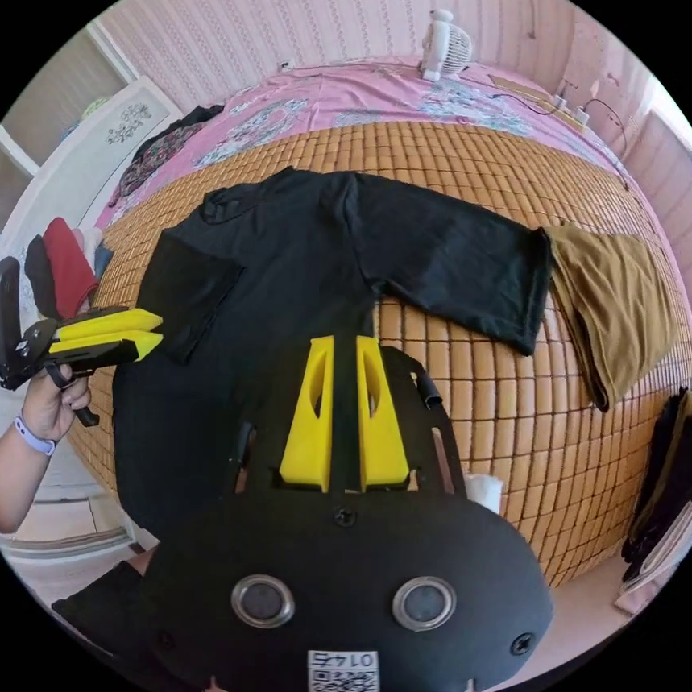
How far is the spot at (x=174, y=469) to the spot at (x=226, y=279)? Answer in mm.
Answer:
298 millimetres.
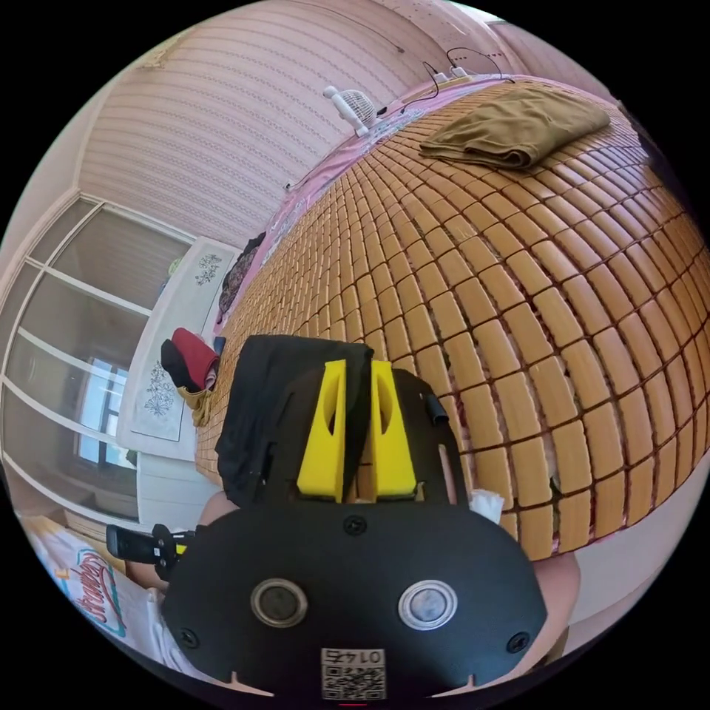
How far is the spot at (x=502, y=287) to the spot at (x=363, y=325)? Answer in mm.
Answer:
142 millimetres.
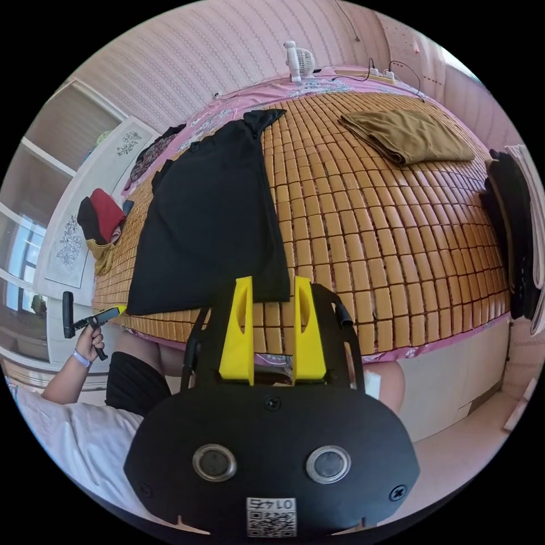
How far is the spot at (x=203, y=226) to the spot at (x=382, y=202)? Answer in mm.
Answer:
351 millimetres.
